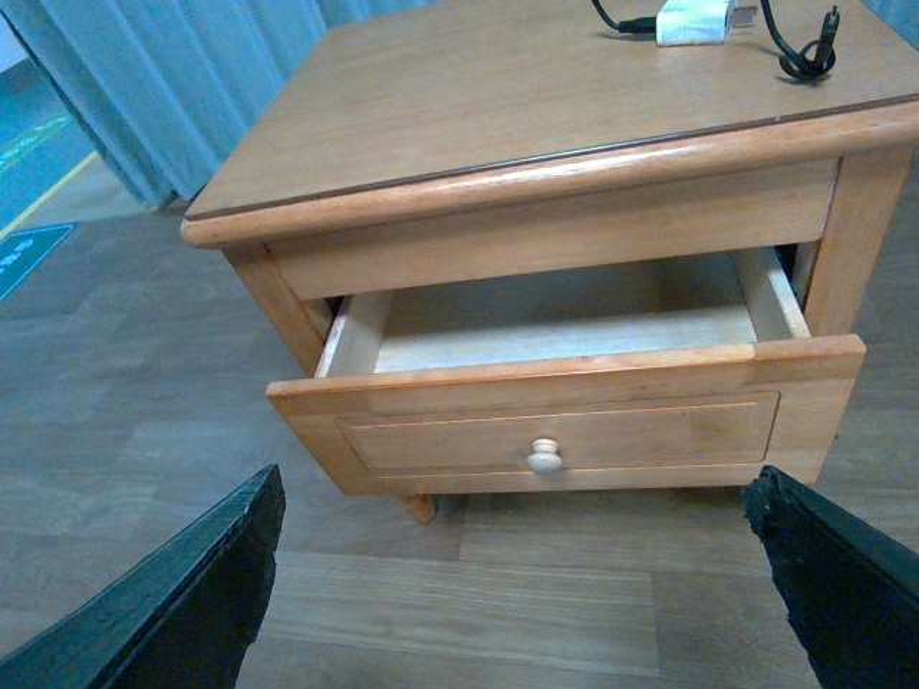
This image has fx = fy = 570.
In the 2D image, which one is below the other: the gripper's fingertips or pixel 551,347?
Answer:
the gripper's fingertips
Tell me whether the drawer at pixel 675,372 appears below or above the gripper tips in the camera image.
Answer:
above
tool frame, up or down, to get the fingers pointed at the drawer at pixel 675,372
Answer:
down
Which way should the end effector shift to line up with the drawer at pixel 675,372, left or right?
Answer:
right
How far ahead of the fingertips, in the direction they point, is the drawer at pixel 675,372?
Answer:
19.9 centimetres
